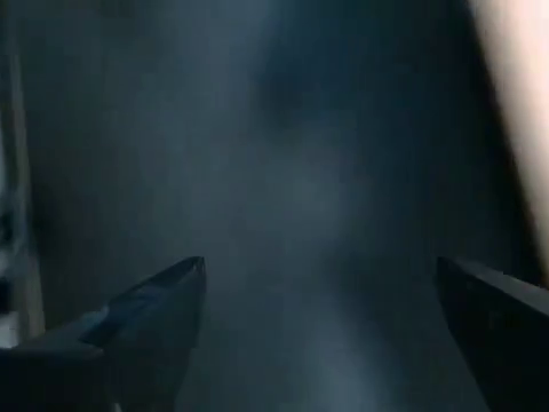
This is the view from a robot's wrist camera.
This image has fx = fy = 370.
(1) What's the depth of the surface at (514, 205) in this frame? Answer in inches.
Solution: Close to 11.8 inches.
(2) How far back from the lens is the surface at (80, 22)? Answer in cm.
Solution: 38.6 centimeters from the camera.
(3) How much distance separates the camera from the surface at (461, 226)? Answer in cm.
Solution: The depth is 30.4 centimeters.
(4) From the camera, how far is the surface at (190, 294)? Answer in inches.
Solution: The camera is 3.7 inches from the surface at (190, 294).
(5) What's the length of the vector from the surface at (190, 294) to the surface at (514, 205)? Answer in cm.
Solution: I'd say 30.2 centimeters.
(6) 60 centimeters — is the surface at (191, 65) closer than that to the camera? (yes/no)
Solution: yes
